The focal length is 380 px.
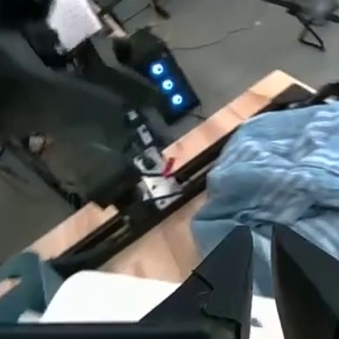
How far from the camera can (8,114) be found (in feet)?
0.75

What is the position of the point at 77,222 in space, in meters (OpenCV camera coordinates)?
(-0.185, 0.109, 0.818)

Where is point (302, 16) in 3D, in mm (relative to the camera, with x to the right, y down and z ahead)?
(839, -967, 2321)

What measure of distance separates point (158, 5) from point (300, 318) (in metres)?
4.59

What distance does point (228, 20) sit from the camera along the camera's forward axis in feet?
10.39

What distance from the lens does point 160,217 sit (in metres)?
0.68

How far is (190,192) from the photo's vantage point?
680 millimetres

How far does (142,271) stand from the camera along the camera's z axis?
2.068 feet

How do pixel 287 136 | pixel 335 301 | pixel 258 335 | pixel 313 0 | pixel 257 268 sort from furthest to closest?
pixel 313 0
pixel 287 136
pixel 257 268
pixel 258 335
pixel 335 301

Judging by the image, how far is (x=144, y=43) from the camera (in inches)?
91.82

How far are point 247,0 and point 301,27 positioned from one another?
88.7cm

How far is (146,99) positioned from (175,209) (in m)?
0.43

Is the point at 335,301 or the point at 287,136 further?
the point at 287,136

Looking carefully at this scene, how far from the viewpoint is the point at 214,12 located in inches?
135.59

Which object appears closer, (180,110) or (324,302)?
(324,302)

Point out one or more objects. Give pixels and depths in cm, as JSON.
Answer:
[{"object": "blue cloth", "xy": [329, 164], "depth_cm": 46.3}]

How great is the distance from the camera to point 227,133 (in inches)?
29.51

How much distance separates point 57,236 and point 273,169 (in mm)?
510
